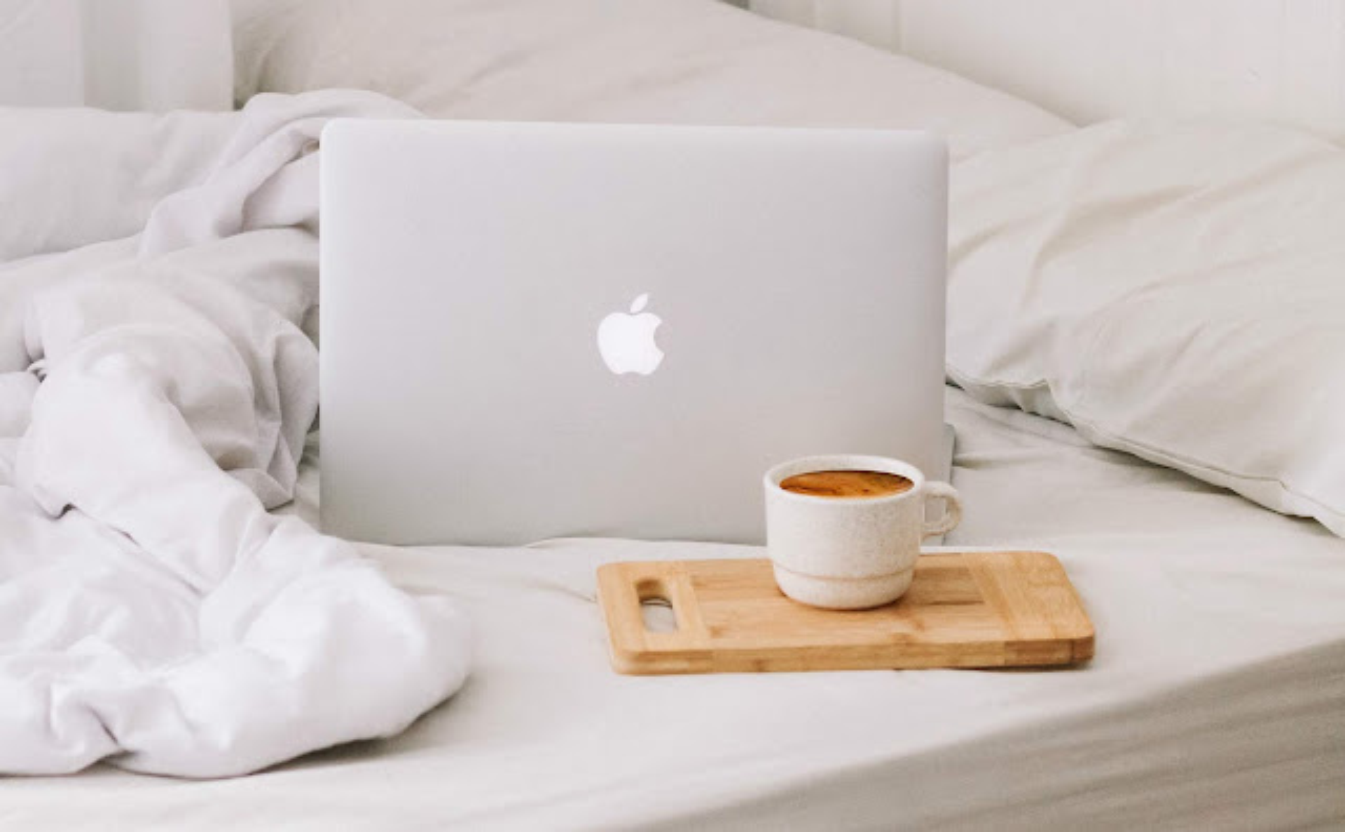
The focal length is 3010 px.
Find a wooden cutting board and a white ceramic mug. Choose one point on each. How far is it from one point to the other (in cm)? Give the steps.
Wooden cutting board: pixel (845, 641), depth ≈ 158.5 cm
White ceramic mug: pixel (850, 534), depth ≈ 159.9 cm
Gap across the image ≈ 5.6 cm
Depth gap = 159.9 − 158.5 = 1.4 cm
Total distance = √(gap across the image² + depth gap²) = √(5.6² + 1.4²) = 5.8 cm
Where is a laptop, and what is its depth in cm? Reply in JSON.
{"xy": [616, 322], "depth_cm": 172.4}
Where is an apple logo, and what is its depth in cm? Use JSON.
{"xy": [631, 341], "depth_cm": 172.6}
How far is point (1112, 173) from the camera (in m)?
2.07
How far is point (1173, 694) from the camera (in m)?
1.61
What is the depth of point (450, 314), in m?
1.73
